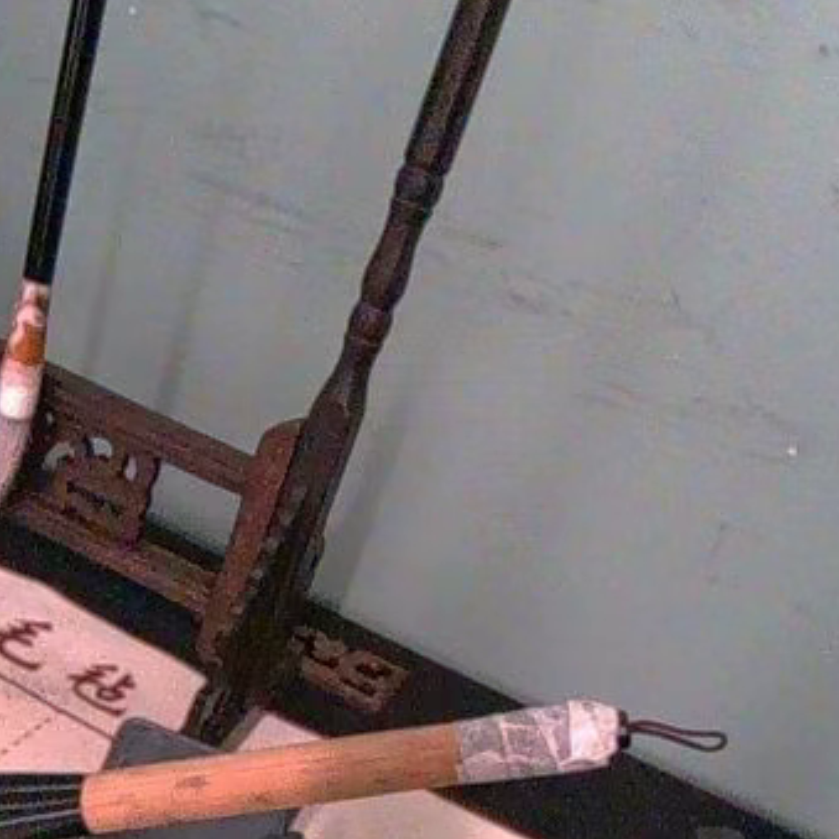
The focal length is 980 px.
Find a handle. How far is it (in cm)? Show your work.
Position in the image: (575, 736)
Edges: (82, 801), (620, 730)
Span in the image = √((620 - 82)² + (801 - 730)²) = 543 px
Physical span ≈ 11.5 cm
Distance = focal length · physical span / span in the image = 980 · 11.5 / 543 = 20.8 cm
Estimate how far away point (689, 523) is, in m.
0.41
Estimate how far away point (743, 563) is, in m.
0.41
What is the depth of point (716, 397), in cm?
38.7
